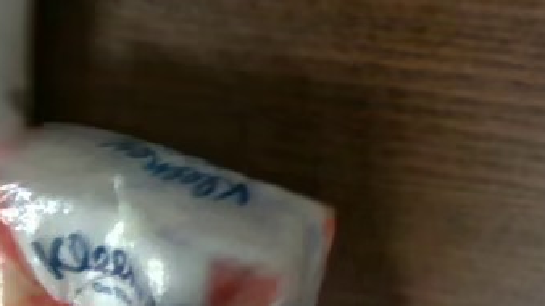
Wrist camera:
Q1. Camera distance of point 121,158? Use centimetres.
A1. I'd estimate 7.7 centimetres.

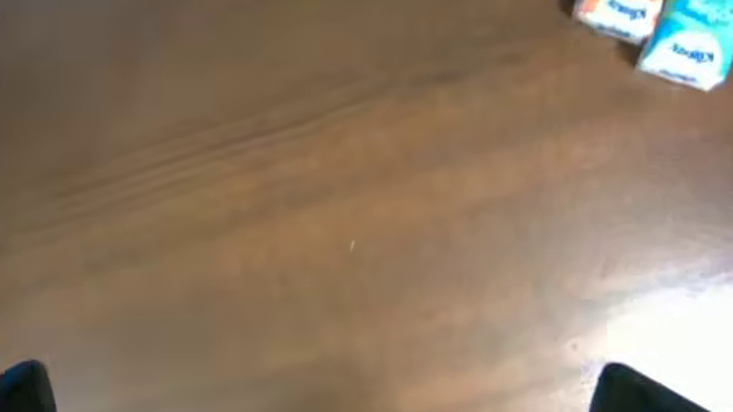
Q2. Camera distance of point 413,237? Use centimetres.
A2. I'd estimate 45.0 centimetres.

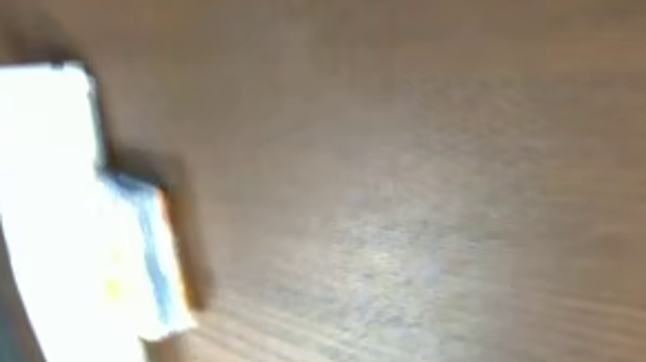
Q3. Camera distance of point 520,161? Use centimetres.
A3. I'd estimate 20.1 centimetres.

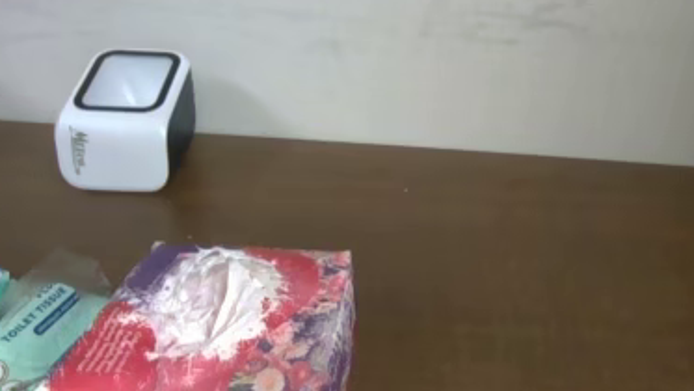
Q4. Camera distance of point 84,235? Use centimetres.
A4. I'd estimate 47.4 centimetres.

